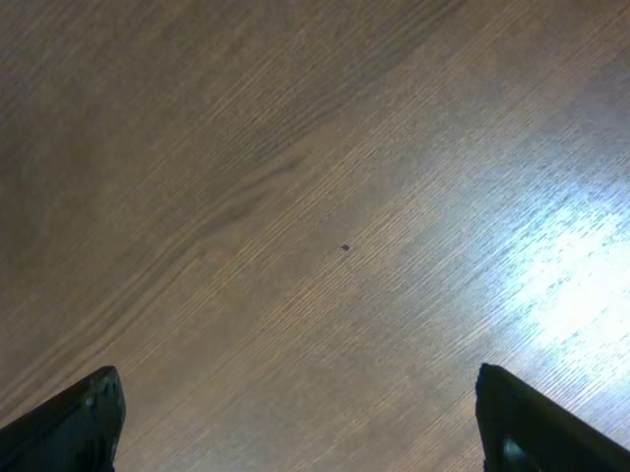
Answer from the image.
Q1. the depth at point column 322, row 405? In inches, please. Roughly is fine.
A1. I'd estimate 13 inches.

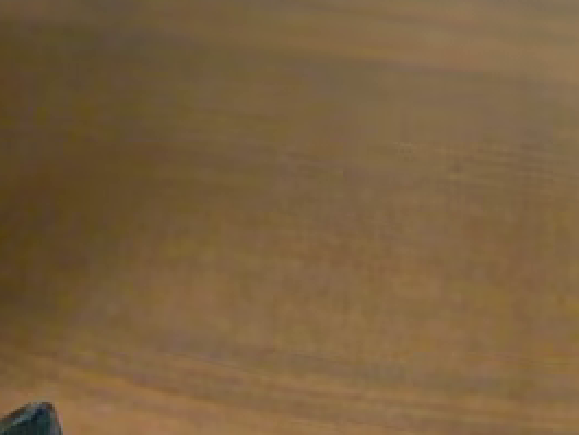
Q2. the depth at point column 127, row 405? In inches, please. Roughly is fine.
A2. I'd estimate 16 inches.

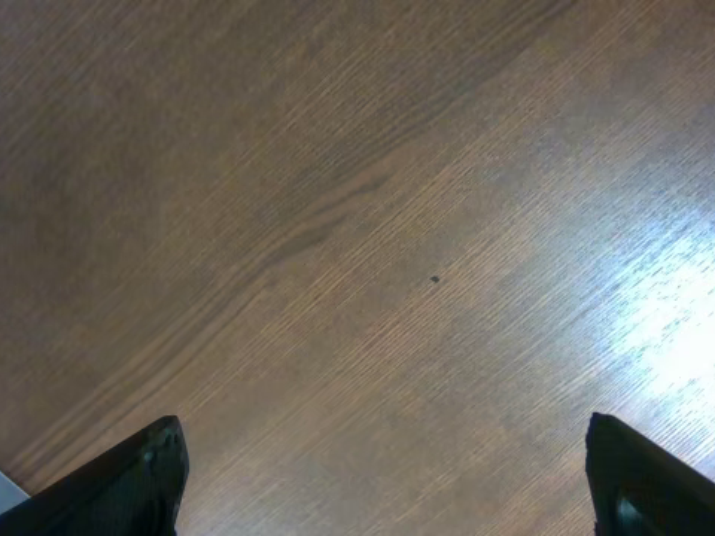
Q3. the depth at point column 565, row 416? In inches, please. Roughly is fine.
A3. I'd estimate 13 inches.

